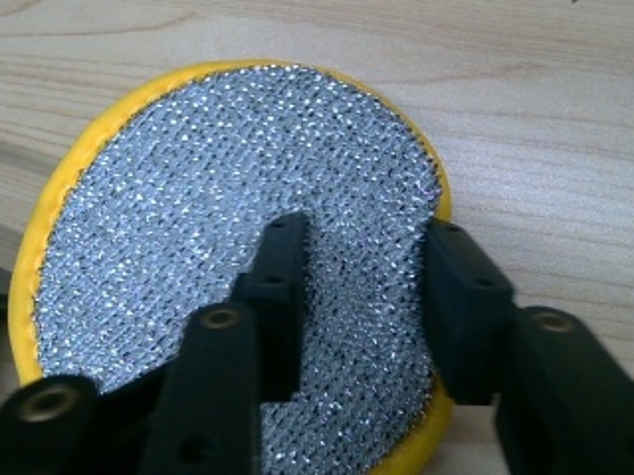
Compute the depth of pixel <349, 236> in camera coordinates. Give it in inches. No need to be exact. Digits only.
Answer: 4
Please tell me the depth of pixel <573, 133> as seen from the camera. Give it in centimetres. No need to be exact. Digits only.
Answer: 12
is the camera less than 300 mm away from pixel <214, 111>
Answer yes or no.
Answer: Yes
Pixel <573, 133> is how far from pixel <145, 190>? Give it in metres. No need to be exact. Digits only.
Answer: 0.12
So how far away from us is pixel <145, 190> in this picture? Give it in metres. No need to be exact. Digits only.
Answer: 0.11
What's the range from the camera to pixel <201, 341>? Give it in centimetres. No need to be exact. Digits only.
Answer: 6
